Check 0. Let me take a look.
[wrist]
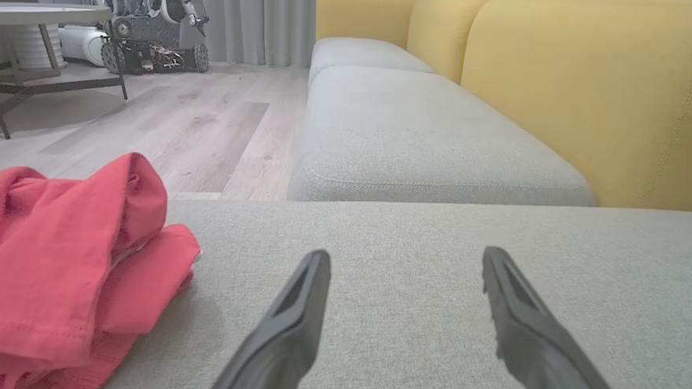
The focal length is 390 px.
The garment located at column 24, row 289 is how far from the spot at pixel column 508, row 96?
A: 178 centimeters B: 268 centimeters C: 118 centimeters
C

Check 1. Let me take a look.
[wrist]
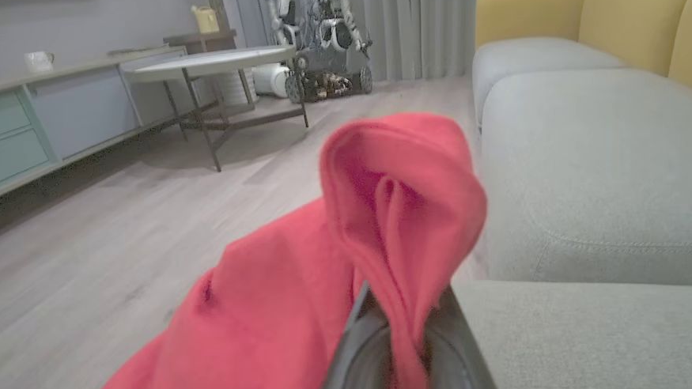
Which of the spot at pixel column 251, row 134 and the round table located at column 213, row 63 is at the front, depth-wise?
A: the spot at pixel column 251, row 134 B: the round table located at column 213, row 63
B

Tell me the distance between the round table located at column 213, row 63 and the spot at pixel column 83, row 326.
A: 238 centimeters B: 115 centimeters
B

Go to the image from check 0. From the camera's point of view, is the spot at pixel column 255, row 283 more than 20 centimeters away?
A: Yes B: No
A

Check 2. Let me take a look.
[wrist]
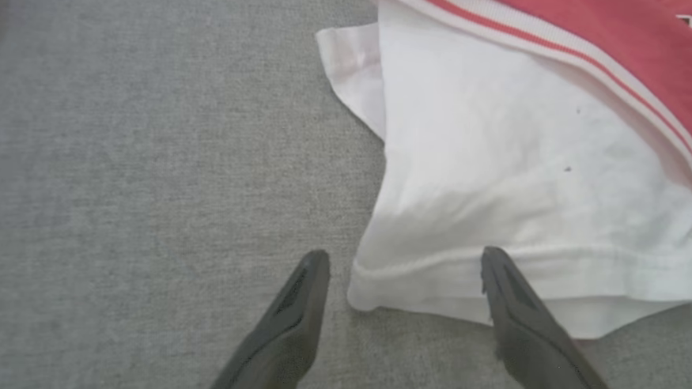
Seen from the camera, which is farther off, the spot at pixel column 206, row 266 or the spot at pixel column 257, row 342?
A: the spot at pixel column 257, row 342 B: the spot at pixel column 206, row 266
B

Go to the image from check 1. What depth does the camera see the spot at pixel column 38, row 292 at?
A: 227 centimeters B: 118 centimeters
B

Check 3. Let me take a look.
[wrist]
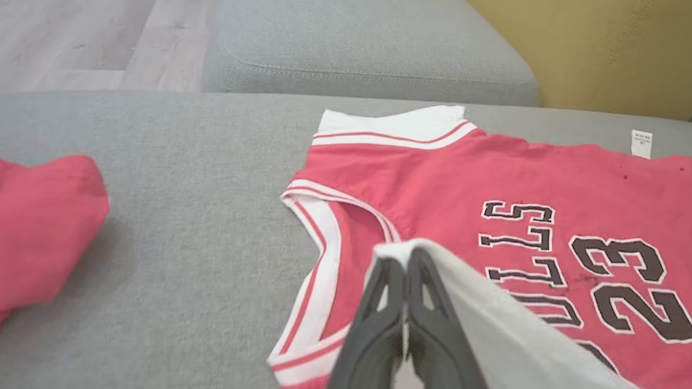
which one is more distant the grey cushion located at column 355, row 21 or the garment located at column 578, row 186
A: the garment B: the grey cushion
B

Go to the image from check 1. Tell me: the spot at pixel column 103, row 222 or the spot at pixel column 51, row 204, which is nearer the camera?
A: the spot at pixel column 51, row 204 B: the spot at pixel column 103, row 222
B

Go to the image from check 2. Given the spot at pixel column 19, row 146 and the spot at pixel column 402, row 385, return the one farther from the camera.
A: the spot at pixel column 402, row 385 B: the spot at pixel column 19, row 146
B

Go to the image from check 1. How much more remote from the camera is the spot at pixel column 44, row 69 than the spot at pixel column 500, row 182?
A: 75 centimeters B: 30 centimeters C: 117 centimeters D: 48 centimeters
C

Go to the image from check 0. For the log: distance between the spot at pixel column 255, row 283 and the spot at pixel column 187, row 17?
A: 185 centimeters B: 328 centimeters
B

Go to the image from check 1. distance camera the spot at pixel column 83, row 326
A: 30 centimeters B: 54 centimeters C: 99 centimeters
C

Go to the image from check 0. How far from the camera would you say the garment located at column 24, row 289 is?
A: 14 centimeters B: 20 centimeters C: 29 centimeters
B

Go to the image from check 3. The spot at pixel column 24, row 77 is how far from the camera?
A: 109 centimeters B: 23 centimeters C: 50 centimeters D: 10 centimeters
A

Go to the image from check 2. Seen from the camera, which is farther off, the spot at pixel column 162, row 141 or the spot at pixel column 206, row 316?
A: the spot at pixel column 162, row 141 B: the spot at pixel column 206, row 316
A

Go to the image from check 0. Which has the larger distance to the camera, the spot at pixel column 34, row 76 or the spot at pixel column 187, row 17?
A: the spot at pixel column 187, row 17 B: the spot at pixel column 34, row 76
A

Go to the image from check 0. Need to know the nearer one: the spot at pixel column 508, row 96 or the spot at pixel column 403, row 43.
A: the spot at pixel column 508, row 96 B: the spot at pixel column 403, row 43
A

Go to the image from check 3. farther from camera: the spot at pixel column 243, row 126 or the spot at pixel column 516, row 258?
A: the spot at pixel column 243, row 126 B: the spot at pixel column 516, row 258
A

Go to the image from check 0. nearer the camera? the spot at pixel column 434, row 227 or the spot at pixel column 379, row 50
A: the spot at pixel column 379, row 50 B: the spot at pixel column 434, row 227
B

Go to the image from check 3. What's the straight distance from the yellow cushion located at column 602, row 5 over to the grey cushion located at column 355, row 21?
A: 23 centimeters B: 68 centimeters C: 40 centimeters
C

